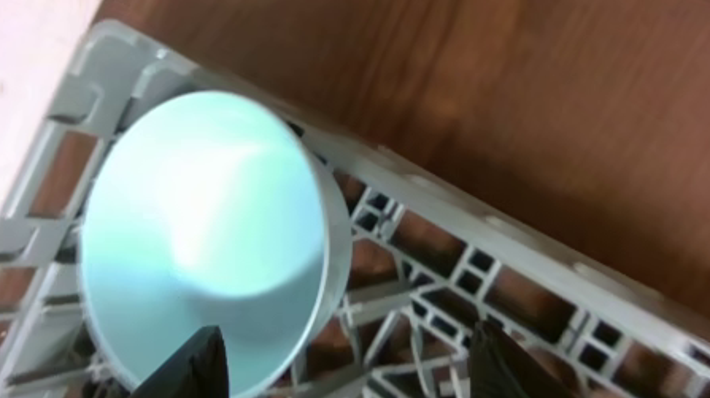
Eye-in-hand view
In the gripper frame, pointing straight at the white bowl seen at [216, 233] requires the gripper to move down.
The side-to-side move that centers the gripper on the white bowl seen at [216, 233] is 2.6 inches to the left.
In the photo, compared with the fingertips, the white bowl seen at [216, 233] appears higher.
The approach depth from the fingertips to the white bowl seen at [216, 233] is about 5.5 inches.
